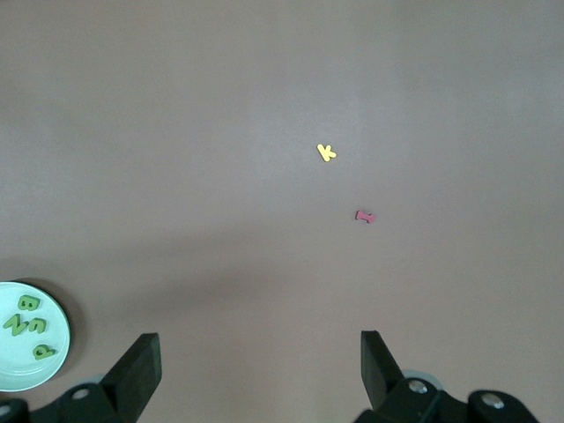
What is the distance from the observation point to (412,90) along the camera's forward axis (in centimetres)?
61.6

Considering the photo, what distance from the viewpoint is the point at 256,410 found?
2.178 ft

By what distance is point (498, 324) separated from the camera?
674 millimetres

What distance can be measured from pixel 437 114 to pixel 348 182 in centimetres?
20.7

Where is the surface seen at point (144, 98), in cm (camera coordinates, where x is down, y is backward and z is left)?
(-20.1, -59.2, 24.4)

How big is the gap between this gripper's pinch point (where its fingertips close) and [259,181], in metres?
0.469

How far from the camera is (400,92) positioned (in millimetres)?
615

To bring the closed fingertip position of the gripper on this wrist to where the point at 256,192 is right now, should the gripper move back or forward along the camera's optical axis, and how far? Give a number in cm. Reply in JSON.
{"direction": "forward", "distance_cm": 45.5}

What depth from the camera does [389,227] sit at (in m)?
0.640

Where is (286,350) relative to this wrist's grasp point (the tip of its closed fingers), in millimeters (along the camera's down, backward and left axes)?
(204, -490, -17)

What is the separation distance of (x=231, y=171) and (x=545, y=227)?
0.615 metres

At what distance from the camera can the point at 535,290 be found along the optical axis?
0.670 meters

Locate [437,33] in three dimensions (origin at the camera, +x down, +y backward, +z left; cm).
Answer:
(-32.4, -60.8, -27.7)

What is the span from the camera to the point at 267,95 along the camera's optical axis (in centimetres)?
60.3

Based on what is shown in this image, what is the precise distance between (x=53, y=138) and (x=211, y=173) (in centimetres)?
27.9

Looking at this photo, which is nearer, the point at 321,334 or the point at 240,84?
the point at 240,84

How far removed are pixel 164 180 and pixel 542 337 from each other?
0.802 meters

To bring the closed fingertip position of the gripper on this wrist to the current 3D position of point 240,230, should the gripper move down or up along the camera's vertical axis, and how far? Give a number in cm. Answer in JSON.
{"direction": "up", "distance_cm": 2.8}

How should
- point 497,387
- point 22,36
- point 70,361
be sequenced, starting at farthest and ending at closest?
point 497,387 > point 70,361 > point 22,36

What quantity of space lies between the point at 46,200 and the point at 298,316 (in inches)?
19.77

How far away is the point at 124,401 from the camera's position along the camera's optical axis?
11.7 centimetres

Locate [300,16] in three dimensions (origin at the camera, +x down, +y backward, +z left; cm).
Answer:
(-34.4, -59.2, -3.0)

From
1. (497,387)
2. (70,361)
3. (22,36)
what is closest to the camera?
(22,36)

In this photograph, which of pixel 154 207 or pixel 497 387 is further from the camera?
pixel 497 387

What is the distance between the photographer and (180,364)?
644 mm

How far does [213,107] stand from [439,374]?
67.5cm
